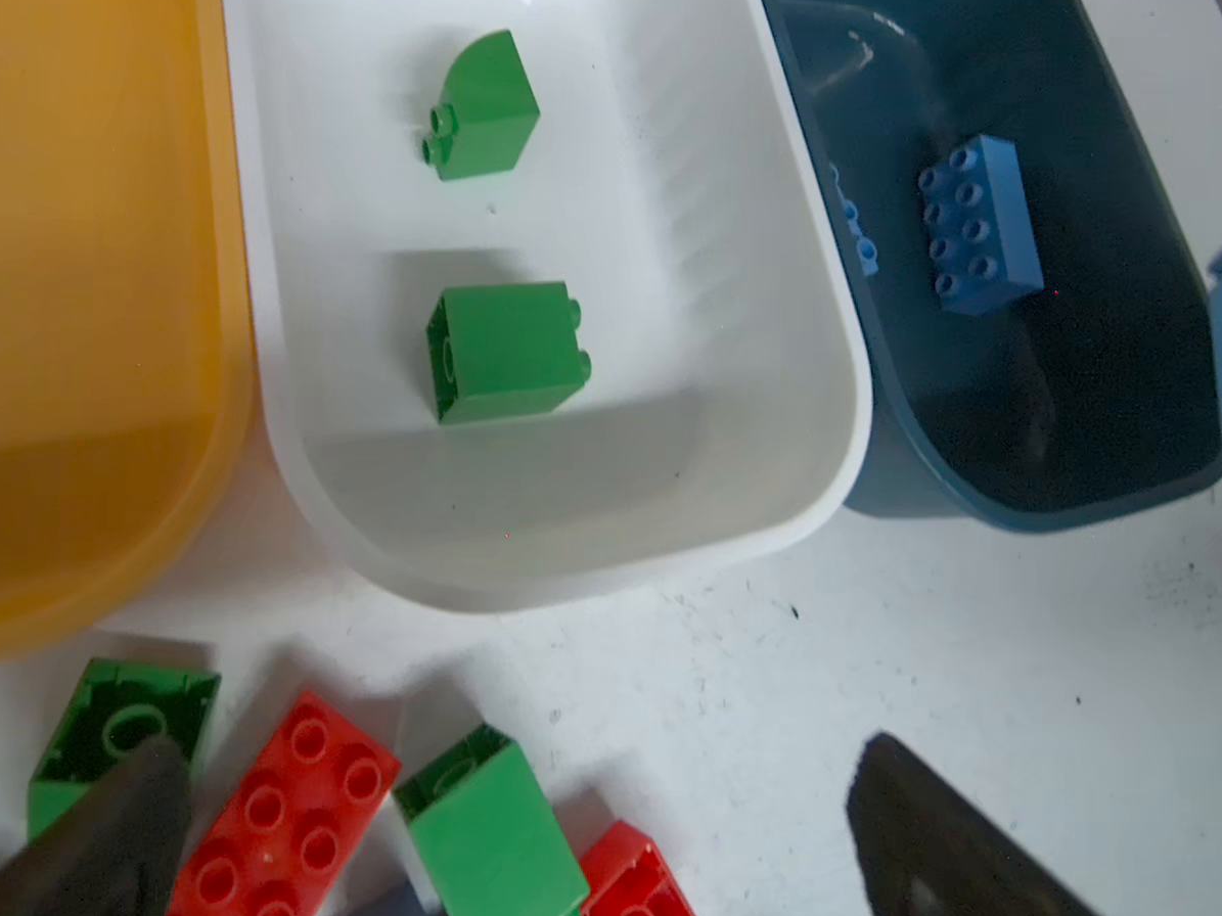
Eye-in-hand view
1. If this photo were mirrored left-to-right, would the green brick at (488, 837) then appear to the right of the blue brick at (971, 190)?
Yes.
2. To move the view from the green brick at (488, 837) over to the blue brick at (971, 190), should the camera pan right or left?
Right.
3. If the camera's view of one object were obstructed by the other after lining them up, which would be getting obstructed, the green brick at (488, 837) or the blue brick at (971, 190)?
The blue brick.
